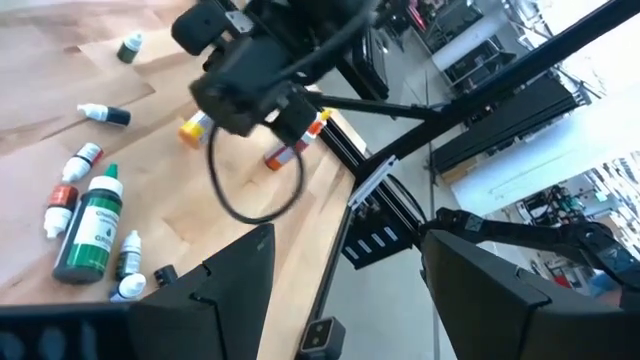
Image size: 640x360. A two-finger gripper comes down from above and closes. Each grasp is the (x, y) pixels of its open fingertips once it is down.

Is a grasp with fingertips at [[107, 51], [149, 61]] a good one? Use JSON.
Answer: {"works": true}

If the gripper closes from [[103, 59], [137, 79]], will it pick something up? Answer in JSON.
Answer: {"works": false, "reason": "misses"}

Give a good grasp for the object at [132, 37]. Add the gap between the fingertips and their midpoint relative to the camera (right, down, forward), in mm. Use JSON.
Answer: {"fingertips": [[111, 42], [143, 61]], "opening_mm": 40, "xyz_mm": [-257, -174, 423]}

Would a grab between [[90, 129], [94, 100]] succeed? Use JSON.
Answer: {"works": true}

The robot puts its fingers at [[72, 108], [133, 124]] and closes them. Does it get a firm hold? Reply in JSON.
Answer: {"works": true}

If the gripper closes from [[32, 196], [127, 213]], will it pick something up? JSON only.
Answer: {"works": true}

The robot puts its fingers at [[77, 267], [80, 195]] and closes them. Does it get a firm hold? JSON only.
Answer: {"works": false, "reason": "too_narrow"}

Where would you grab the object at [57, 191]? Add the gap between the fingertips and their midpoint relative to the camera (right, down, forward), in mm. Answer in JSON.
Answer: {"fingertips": [[25, 220], [121, 235]], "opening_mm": 72, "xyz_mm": [-219, 40, 288]}

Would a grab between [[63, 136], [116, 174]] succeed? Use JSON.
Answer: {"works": true}

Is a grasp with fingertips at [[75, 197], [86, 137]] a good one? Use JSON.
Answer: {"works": false, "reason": "blocked"}

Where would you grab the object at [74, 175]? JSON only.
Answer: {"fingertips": [[51, 144], [112, 175]]}

